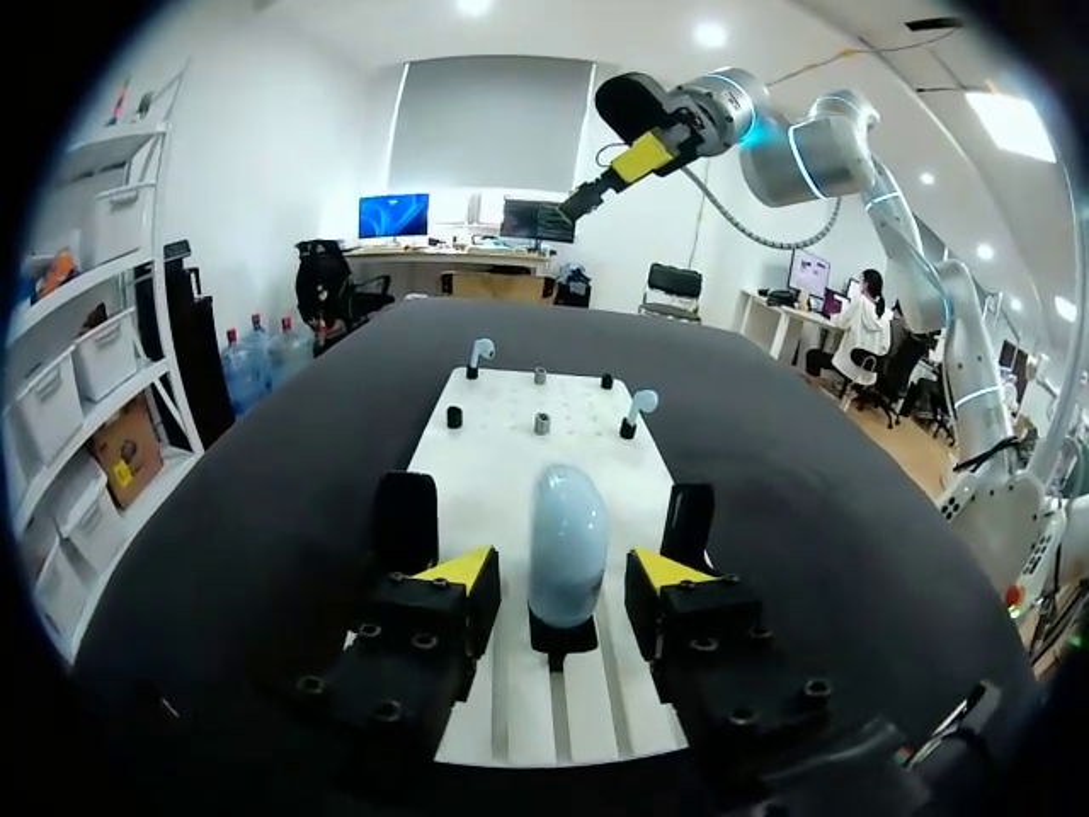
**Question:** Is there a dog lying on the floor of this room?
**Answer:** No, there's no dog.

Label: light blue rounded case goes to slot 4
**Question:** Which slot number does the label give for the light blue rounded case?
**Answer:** Slot 4

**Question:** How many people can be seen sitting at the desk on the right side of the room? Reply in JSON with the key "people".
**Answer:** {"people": 1}

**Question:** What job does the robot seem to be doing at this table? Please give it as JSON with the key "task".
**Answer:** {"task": "handling small light blue earbud-like parts and a rounded light blue case on a white board"}

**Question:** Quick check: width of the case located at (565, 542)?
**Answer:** 2.3 centimeters

